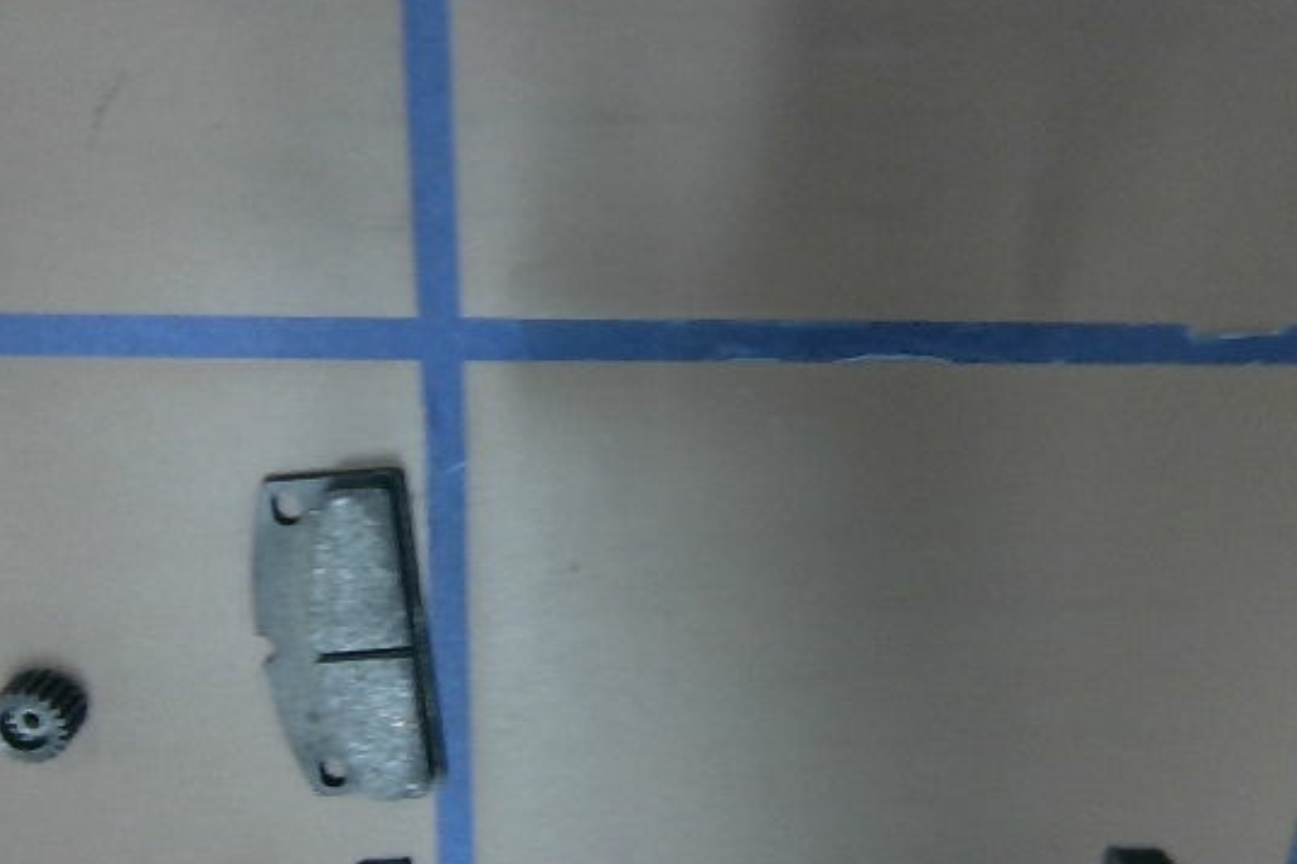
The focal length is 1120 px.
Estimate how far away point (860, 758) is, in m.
0.304
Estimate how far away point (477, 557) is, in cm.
28.1
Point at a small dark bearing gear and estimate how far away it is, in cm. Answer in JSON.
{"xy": [37, 712], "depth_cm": 28.3}
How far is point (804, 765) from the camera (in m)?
0.305
